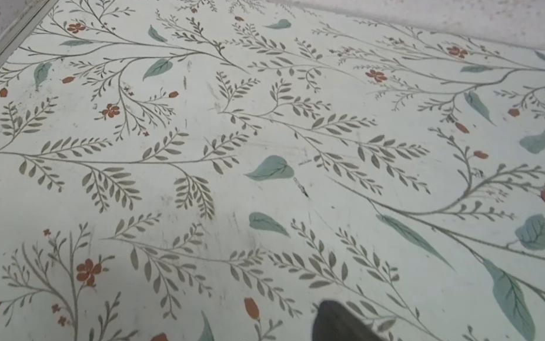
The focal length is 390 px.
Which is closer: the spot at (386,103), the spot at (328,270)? The spot at (328,270), I think.
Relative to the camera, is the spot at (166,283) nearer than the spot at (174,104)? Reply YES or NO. YES.
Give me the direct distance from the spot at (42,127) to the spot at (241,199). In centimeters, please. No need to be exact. Around 14 centimetres, point to point.
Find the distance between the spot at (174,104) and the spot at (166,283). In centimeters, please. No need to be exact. 12 centimetres
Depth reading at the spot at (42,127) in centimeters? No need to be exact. It's roughly 23 centimetres from the lens.
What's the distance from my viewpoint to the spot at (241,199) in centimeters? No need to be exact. I'd estimate 25 centimetres.
